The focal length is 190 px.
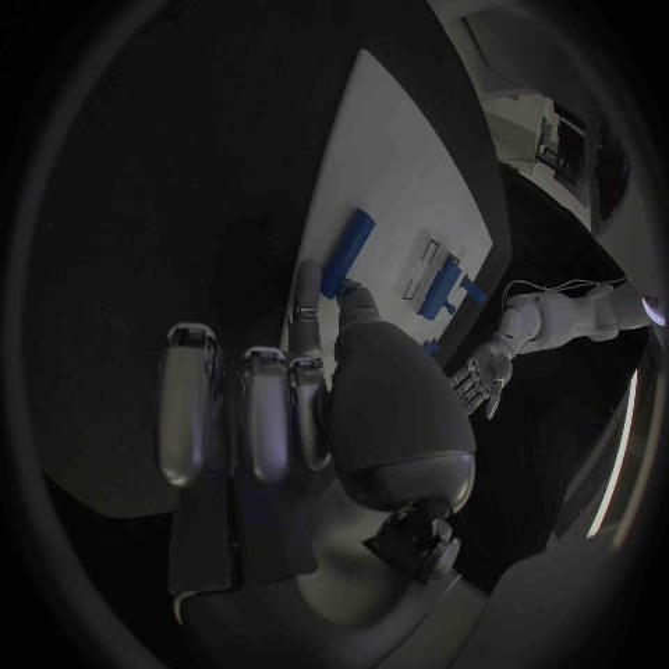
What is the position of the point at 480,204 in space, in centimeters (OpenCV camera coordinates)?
(21.0, -14.5, 18.9)

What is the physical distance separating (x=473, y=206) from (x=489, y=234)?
0.137m

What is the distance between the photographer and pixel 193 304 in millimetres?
98

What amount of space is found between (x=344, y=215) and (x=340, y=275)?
32mm

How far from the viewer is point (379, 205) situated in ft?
0.398

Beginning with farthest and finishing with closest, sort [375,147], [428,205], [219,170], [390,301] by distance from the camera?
[390,301], [428,205], [375,147], [219,170]

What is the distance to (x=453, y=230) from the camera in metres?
0.184

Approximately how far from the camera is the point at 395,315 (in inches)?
8.50

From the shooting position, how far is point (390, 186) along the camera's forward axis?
116 mm

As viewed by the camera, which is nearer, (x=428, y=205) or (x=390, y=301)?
(x=428, y=205)

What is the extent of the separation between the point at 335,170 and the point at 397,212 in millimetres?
64

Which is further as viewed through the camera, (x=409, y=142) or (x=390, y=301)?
(x=390, y=301)

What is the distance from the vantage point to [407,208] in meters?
0.135

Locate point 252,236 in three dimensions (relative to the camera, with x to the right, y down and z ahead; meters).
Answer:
(-0.043, -0.044, 0.096)

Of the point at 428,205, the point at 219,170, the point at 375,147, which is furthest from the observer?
the point at 428,205

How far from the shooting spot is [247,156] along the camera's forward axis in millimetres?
71

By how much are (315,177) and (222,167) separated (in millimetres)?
51

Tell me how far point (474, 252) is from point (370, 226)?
10.41 inches

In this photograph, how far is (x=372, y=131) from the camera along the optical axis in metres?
0.088

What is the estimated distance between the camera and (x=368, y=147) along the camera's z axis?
9.2cm

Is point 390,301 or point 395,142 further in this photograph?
point 390,301

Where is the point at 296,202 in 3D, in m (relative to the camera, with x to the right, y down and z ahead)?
(-0.019, -0.060, 0.097)
